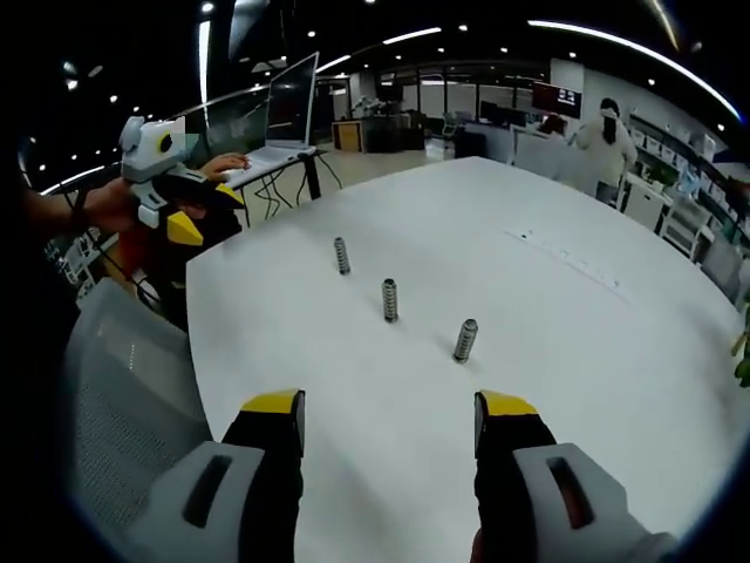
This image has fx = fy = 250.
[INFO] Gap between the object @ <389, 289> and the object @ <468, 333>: 80 millimetres
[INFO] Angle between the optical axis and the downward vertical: 50°
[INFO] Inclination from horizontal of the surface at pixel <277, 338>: 0°
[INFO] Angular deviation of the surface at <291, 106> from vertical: 12°
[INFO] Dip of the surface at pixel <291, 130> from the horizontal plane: 78°
